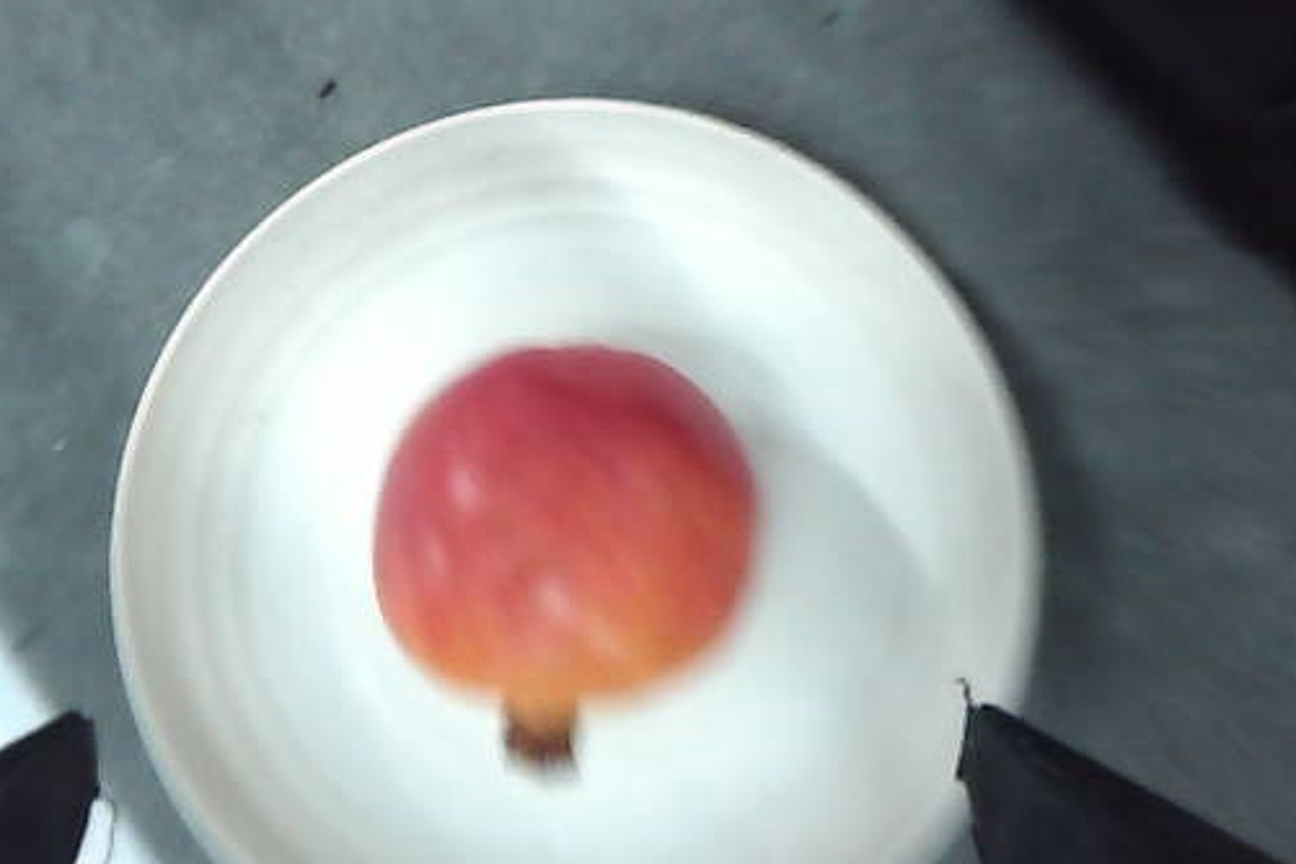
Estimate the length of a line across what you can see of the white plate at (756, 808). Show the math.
Real size ≈ 20.2 cm
Opposite edges: (112, 565), (1038, 565)
Size in pixels = 1038 − 112 = 926 px
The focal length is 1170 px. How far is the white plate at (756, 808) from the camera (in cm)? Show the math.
Depth = focal length × real size ÷ size in pixels = 1170 × 20.2 ÷ 926 = 25.5 cm
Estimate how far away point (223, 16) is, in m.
0.30
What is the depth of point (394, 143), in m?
0.26
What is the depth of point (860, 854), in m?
0.25
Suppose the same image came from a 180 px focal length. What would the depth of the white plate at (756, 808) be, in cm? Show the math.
Depth = focal length × real size ÷ size in pixels = 180 × 20.2 ÷ 926 = 3.9 cm
